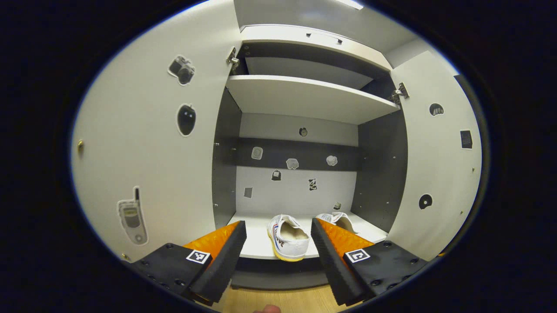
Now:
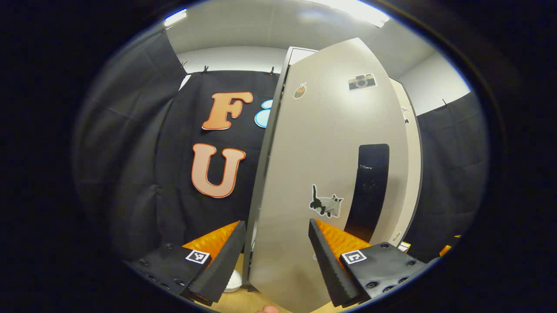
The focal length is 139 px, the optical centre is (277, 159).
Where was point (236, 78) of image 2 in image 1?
hidden
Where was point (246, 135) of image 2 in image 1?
hidden
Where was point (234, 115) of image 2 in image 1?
hidden
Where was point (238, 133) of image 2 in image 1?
hidden
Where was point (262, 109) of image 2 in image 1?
hidden
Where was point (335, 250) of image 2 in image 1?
on the gripper
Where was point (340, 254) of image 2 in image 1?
on the gripper
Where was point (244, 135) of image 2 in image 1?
hidden
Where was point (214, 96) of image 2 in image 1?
hidden
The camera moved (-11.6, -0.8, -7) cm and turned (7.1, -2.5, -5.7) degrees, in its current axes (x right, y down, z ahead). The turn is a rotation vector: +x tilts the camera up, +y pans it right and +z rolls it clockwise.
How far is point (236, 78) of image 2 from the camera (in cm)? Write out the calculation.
In image 1: hidden, so can't triangulate
Depth by eye ≈ 79.5 cm
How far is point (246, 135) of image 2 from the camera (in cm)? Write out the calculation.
In image 1: hidden, so can't triangulate
Depth by eye ≈ 74.2 cm
